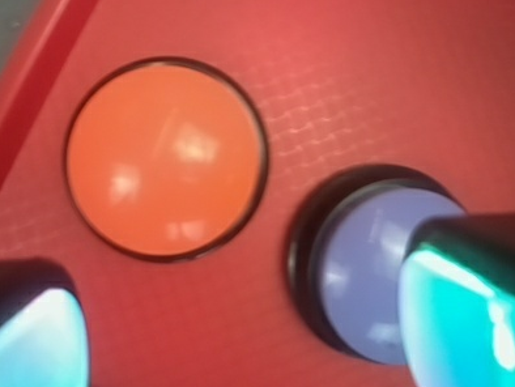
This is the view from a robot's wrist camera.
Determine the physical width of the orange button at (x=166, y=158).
Around 0.073 metres across.

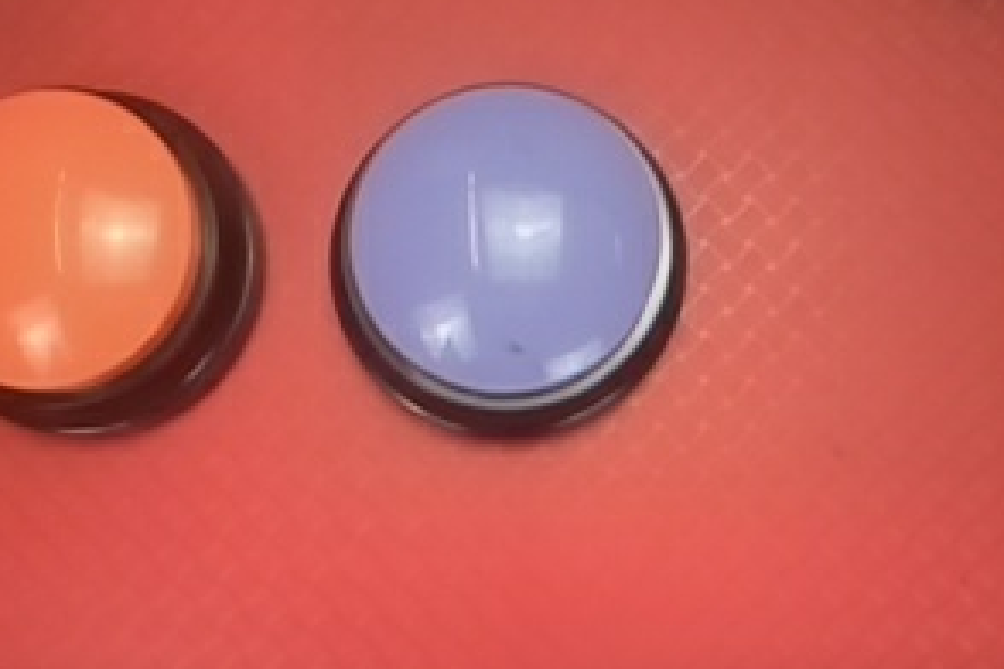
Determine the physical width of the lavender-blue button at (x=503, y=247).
Around 0.080 metres across.

